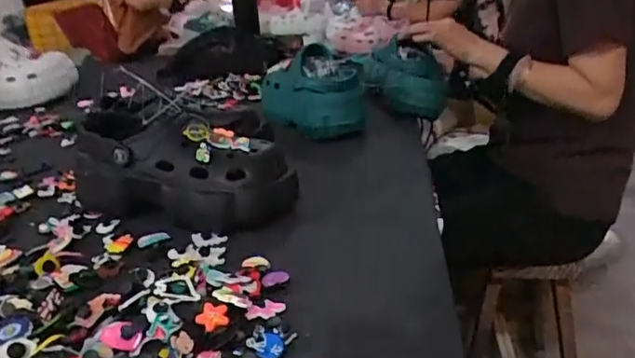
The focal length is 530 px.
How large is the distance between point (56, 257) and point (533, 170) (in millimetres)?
769

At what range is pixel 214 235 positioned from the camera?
1.808ft

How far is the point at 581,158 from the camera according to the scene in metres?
0.94

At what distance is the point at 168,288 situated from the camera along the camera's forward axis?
43.1cm

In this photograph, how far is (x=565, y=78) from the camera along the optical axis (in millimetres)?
858

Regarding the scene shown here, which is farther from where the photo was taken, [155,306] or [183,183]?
[183,183]

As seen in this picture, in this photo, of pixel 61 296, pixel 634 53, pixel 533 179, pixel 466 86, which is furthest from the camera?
pixel 466 86

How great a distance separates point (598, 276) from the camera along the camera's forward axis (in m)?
1.77

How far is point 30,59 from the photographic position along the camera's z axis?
3.979ft

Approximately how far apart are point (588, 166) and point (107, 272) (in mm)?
834

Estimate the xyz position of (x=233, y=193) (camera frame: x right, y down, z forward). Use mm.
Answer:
(-86, 15, 544)

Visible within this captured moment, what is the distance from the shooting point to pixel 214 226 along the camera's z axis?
57.8 cm

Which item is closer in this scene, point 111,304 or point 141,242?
point 111,304

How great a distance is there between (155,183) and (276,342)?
0.826 feet

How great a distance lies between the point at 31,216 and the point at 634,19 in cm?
86.5

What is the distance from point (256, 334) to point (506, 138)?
680mm

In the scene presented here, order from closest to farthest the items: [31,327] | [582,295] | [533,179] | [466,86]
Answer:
[31,327]
[533,179]
[466,86]
[582,295]

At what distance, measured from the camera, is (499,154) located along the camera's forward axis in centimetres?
94.0

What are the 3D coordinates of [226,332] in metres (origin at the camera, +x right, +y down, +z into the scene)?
(-0.067, 0.114, 0.395)

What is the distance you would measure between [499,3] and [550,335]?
1.18 m

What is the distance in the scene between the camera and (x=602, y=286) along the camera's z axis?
175.1 cm

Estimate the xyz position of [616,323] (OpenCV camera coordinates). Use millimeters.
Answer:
(946, 458, 1683)

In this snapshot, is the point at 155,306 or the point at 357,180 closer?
the point at 155,306
